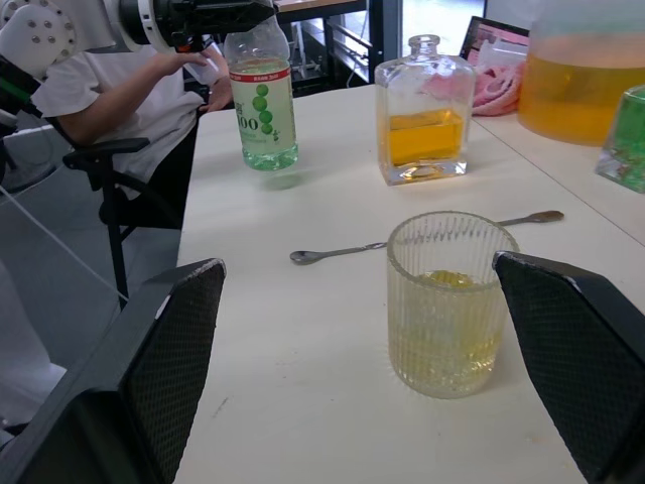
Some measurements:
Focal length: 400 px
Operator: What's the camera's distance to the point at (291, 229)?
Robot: about 0.393 metres
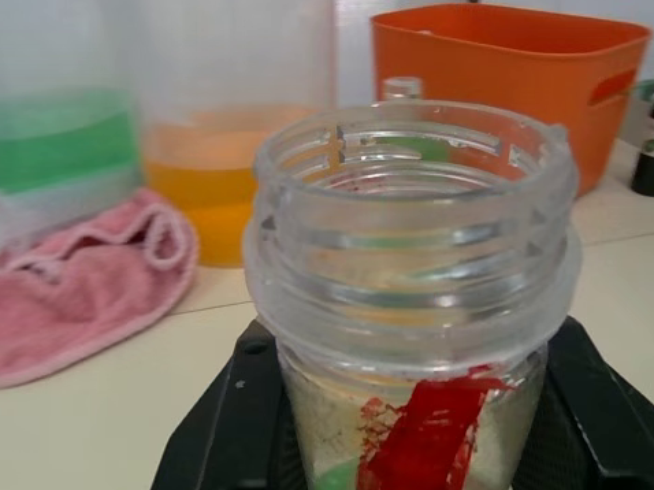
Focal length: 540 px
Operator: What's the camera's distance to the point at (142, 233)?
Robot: about 0.432 metres
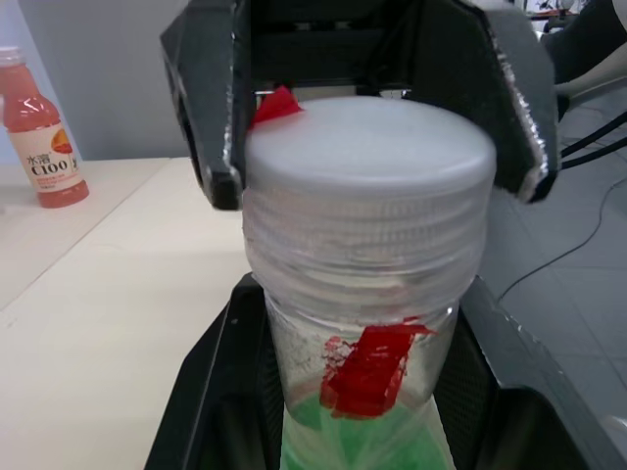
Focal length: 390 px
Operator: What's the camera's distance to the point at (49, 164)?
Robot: about 0.495 metres
